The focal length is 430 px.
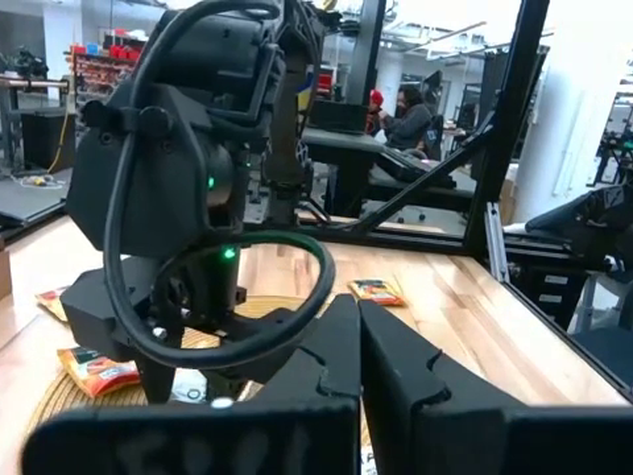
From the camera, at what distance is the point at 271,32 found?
0.734ft

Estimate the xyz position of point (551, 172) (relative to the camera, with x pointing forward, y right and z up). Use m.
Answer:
(3.699, 2.064, 0.573)

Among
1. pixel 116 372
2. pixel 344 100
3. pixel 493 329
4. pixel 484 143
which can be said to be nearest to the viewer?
pixel 116 372

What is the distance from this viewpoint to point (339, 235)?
2.753 ft

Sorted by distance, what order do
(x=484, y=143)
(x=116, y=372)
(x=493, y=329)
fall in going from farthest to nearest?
(x=484, y=143)
(x=493, y=329)
(x=116, y=372)

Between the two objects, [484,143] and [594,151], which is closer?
[484,143]

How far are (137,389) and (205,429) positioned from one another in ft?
1.21

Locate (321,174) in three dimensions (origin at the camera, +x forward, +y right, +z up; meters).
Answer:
(1.268, 0.014, 0.185)

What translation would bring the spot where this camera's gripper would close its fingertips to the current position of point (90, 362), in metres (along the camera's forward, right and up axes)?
(0.266, -0.210, -0.089)

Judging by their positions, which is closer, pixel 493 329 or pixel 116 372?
pixel 116 372

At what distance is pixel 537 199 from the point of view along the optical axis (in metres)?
3.83

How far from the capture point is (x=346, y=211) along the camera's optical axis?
126.8 centimetres

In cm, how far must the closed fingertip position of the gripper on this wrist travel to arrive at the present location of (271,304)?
47.1

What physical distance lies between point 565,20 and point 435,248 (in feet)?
11.96

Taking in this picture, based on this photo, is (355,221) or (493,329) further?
(355,221)

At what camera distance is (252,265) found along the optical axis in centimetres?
67.6

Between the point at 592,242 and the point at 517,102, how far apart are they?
0.43 metres

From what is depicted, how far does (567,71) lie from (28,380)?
13.717 ft

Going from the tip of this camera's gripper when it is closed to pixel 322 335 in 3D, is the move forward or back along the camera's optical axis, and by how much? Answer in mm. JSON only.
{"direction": "back", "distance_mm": 28}

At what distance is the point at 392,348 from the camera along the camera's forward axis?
0.252 ft

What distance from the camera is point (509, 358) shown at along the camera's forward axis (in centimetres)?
50.1

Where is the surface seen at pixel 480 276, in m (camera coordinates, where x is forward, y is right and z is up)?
(0.739, 0.286, -0.068)

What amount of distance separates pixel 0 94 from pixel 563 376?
15.654 ft

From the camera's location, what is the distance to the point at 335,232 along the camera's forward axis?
2.756ft

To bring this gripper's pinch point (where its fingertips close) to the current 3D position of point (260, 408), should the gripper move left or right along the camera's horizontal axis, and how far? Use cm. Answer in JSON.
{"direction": "left", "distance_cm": 1.7}

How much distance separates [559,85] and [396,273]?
3686 mm

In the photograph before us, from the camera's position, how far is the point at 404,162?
1.26 metres
